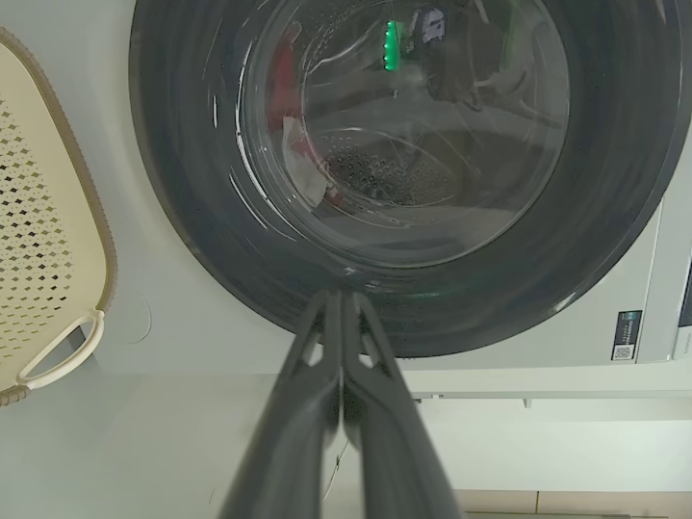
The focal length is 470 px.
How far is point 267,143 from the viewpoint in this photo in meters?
0.487

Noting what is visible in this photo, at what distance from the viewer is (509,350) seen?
0.527m

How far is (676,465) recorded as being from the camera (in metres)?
3.540

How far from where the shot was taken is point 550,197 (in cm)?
43.1

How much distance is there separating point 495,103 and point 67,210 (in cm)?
44.5

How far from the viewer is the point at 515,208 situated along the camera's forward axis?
45.7 centimetres

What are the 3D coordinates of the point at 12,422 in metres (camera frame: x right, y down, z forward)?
(-0.378, 0.185, 0.525)

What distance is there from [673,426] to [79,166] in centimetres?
414.9

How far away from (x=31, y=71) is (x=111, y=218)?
16.3cm

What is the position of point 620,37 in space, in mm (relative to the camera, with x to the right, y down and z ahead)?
(219, -177, 366)

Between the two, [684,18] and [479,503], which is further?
[479,503]

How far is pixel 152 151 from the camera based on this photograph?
0.440 metres

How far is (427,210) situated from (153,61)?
11.67 inches

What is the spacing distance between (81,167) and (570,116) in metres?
0.472

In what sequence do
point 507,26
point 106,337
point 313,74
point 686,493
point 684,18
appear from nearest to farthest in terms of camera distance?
point 684,18, point 507,26, point 313,74, point 106,337, point 686,493

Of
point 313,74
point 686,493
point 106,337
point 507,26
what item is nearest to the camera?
point 507,26

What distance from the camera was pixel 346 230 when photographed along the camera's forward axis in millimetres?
518

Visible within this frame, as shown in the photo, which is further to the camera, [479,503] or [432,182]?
[479,503]

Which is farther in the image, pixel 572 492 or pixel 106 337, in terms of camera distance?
pixel 572 492

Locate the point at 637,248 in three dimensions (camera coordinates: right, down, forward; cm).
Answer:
(28.6, -1.0, 45.3)

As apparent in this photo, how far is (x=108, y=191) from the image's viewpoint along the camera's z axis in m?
0.504

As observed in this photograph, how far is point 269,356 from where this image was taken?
576 mm

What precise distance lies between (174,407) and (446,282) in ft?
2.040
